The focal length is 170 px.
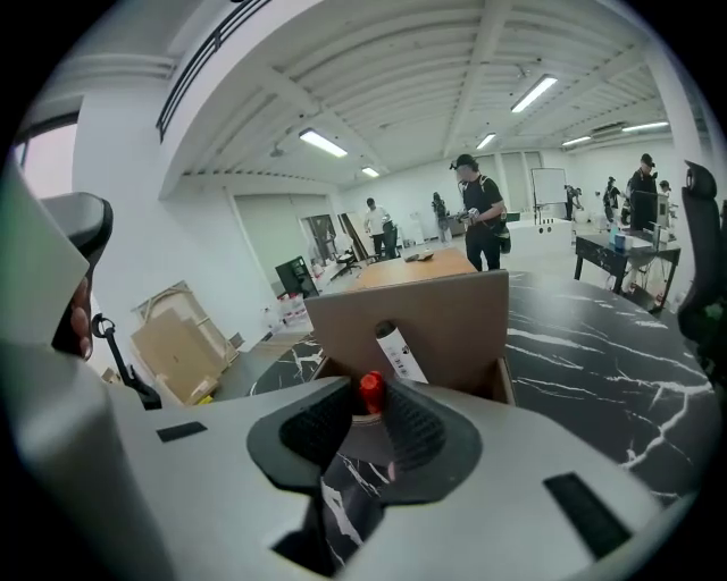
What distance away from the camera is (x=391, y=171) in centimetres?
505.2

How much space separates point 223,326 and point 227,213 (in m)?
1.889

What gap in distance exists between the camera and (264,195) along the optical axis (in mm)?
3100

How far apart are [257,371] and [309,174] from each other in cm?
450.9

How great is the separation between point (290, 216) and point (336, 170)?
1.889 m

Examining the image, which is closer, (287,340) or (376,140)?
(287,340)

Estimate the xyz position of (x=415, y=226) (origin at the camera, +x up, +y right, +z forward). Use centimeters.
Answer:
(218.6, 162.6, 549.2)

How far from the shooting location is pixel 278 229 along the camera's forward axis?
3463 millimetres

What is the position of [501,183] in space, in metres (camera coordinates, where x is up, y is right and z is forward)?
(3.702, 4.609, 4.423)

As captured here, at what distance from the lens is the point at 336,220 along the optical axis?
5.601 m

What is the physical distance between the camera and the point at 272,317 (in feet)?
9.228

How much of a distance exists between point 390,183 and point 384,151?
1.544 meters

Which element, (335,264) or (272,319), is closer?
(272,319)

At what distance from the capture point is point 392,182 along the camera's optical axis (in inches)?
202.88

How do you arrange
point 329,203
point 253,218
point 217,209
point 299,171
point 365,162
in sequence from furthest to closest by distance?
1. point 329,203
2. point 365,162
3. point 299,171
4. point 253,218
5. point 217,209

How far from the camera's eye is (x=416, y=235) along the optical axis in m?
5.605

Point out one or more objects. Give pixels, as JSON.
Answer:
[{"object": "holder", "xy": [437, 323]}, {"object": "white marker", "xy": [398, 351]}, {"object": "red cap", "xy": [372, 392]}]

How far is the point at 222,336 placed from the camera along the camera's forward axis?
6.261 feet
